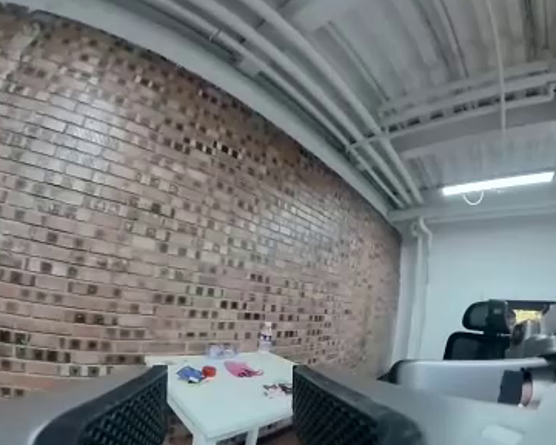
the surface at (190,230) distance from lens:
112.8 cm.
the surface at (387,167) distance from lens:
240.4 cm.
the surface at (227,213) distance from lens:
132.0 cm.
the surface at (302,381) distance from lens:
8.2 cm.
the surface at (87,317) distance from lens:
69.5 cm.
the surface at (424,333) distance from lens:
309.4 cm.
